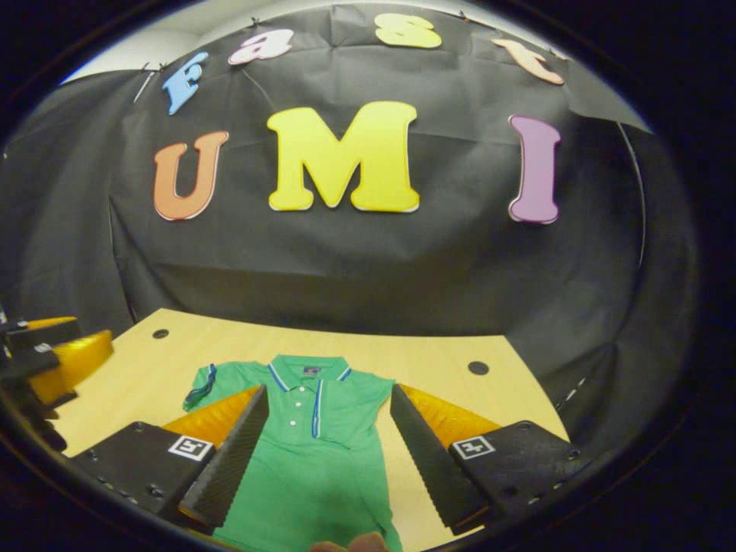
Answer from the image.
What's the camera's distance to the point near <315, 410>? (in inches) Roughly is fine. Answer in a sentence.

The depth at the point near <315, 410> is 14 inches.

Tell me how far it is between the wooden table near <436, 360> and the point at <458, 323>. (in inches) Roughly is fine. Reply in plain English.

Straight-line distance, the wooden table near <436, 360> to the point at <458, 323>: 5 inches.

Determine whether the wooden table near <436, 360> is located at a distance greater than 50 inches from the camera. Write 1 for yes and 0 for no.

0

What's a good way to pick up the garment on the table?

Pinch the fabric gently at an edge and lift slowly so it doesn't bunch up or snag.

What's the camera's distance to the green polo shirt near <313, 445>? (in inches) Roughly is fine. Answer in a sentence.

Relative to the camera, the green polo shirt near <313, 445> sits at a depth of 11 inches.

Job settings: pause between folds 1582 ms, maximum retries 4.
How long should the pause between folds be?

The pause between folds should be 1582 ms.

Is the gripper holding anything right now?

No, its fingers are open and nothing is clamped between them.

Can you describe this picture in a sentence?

A fisheye view shows a green polo shirt lying on a light wooden table between two gripper fingers, with colourful letters on a black backdrop behind.

